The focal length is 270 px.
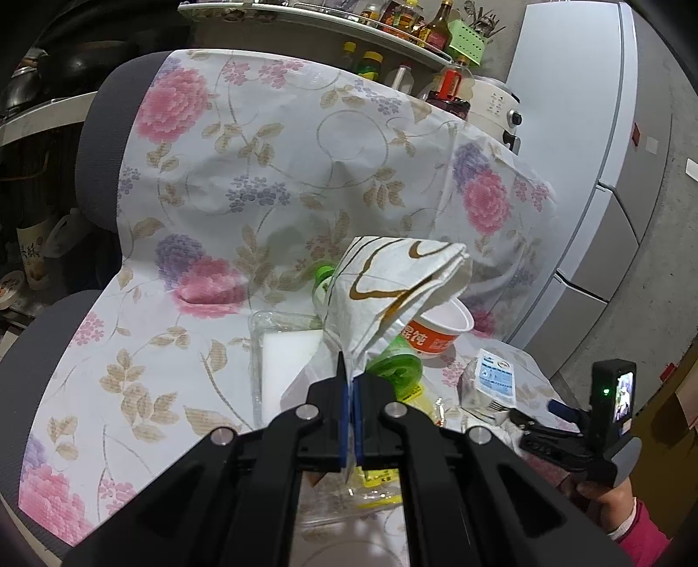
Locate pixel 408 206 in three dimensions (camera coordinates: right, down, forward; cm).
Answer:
(8.4, -12.2, 35.3)

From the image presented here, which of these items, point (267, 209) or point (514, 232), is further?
point (514, 232)

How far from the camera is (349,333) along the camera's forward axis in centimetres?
12.1

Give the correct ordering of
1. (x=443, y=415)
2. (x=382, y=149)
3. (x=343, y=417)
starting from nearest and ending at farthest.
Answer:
(x=343, y=417) → (x=443, y=415) → (x=382, y=149)

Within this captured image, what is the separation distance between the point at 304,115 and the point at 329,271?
209mm

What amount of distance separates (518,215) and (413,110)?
10.64 inches

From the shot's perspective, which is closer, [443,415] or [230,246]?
[443,415]

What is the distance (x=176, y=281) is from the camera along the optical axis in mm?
327

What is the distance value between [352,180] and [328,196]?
3.6cm

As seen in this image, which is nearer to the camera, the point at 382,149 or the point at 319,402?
the point at 319,402

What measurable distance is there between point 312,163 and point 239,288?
0.618 feet

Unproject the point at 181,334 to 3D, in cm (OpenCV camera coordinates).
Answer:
(-19.8, 4.7, 27.2)

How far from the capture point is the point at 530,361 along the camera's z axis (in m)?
0.435

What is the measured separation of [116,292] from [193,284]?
120mm

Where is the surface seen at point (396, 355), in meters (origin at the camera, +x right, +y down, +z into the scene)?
(0.038, 0.048, 0.205)

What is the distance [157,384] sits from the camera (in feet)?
0.672

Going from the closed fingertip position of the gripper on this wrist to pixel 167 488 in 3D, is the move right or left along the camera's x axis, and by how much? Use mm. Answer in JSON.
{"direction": "left", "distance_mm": 43}

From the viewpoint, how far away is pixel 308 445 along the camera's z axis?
0.067 meters

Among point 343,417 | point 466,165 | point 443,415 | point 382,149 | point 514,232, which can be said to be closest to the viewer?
point 343,417

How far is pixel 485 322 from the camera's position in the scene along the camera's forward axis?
1.675 ft

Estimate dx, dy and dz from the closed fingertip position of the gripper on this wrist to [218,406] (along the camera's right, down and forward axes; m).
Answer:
(-0.120, 0.069, 0.082)

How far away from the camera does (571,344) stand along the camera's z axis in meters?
0.729

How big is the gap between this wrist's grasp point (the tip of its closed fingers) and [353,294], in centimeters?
3.6

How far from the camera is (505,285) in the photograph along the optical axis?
1.521ft

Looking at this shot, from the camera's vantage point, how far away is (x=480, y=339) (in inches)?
18.41

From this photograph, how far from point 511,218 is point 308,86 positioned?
39.7cm

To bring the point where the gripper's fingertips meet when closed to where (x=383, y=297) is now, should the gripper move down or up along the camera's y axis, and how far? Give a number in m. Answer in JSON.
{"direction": "up", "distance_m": 0.033}
